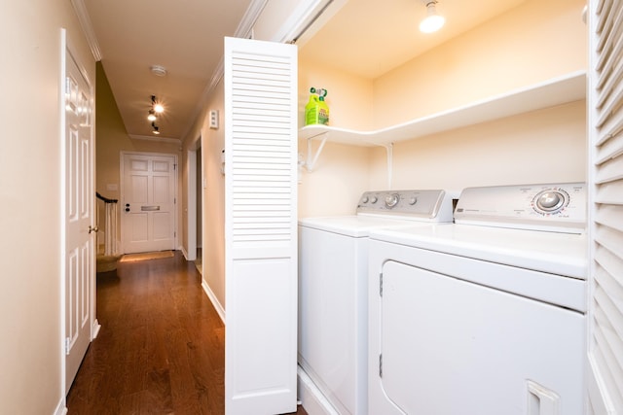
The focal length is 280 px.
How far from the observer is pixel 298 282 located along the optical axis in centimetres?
166

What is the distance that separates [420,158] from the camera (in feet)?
5.99

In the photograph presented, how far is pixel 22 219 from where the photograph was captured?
3.62 feet

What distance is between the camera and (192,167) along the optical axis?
4.95m

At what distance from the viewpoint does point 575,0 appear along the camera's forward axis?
3.82 ft

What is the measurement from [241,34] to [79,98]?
1204 mm

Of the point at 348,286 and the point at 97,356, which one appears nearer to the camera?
the point at 348,286

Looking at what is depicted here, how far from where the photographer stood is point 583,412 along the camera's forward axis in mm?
549

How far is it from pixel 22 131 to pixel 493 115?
2007 millimetres

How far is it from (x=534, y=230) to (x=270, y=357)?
1.32m

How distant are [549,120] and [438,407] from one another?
126 centimetres

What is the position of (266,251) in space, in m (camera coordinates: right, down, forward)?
(-0.23, 0.22, 1.45)

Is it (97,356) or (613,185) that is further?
(97,356)

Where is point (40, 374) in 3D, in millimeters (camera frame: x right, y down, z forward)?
(-1184, 731, 1243)

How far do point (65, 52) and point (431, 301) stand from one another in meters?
2.20

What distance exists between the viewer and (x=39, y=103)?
49.5 inches

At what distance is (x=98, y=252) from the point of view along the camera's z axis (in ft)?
15.2

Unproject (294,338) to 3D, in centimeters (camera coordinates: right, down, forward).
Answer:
(-9, 69, 149)

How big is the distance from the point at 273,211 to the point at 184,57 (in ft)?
6.45

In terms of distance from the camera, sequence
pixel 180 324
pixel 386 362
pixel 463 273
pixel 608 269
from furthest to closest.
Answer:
1. pixel 180 324
2. pixel 386 362
3. pixel 463 273
4. pixel 608 269

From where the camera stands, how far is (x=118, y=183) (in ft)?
17.4

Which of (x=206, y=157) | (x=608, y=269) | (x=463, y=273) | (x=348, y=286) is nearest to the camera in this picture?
(x=608, y=269)

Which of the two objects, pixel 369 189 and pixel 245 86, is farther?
pixel 369 189
